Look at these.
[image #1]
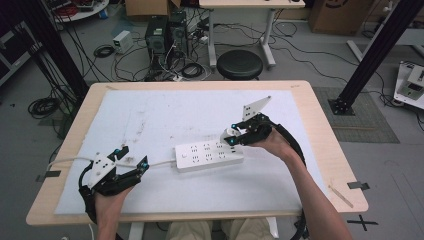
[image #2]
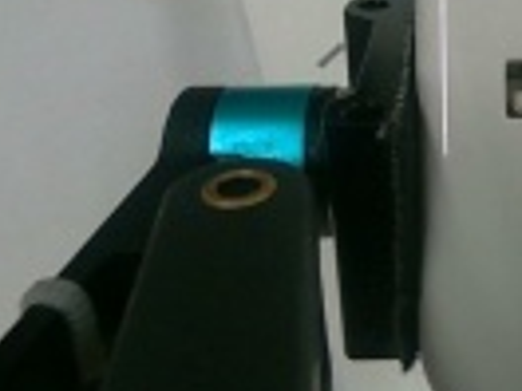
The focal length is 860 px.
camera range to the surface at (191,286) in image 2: 2.7 inches
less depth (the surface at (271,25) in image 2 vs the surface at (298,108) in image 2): The surface at (298,108) in image 2
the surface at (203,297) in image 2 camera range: 2.7 inches
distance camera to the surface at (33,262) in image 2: 8.8 inches
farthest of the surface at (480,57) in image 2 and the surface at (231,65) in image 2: The surface at (231,65) in image 2
